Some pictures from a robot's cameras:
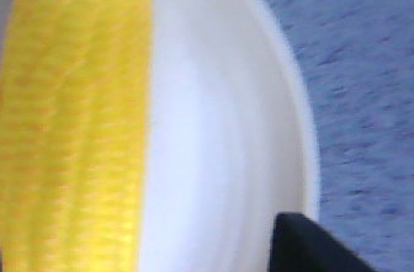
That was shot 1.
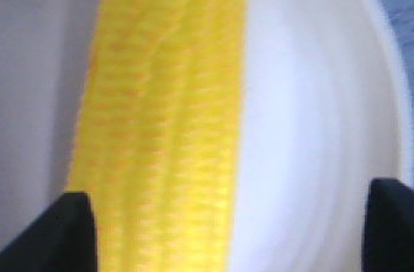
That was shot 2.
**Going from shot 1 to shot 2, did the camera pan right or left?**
left

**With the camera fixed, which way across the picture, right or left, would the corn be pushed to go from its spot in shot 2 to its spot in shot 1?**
left

